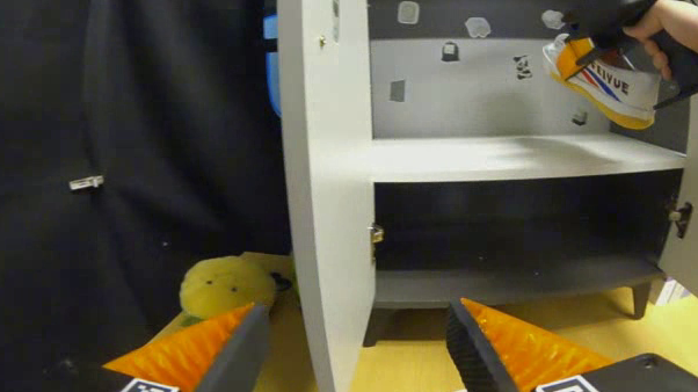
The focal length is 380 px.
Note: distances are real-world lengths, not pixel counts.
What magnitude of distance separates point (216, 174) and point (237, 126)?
5.56 inches

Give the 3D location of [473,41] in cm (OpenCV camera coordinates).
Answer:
(23.8, -32.4, 61.3)

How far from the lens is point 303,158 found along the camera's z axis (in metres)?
0.193

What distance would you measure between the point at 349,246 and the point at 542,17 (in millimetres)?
628

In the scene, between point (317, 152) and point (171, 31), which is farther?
point (171, 31)

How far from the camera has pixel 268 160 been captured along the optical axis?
2.627 ft

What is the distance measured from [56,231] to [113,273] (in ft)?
0.703

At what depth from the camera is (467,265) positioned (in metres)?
0.539

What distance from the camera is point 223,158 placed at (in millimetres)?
817

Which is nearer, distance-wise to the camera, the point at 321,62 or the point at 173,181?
the point at 321,62

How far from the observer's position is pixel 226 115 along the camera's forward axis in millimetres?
783

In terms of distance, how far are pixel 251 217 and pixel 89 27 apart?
70.4 cm

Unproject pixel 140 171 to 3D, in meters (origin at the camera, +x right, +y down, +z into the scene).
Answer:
(-0.526, -0.051, 0.834)

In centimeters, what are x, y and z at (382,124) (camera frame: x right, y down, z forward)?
(6.4, -15.5, 69.8)

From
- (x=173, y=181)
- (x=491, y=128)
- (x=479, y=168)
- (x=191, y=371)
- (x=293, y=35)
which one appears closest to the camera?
(x=191, y=371)

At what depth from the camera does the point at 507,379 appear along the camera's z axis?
9.2cm

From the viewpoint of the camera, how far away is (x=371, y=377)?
1.538 feet

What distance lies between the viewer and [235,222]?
2.838 feet

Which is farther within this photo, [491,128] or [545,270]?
[491,128]

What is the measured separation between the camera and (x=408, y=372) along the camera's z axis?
1.551ft

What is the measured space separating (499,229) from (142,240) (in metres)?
0.854

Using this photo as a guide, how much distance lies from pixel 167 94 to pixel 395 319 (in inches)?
29.43

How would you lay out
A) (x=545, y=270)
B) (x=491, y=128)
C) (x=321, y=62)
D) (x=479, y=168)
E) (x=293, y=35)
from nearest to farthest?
(x=293, y=35) < (x=321, y=62) < (x=479, y=168) < (x=545, y=270) < (x=491, y=128)
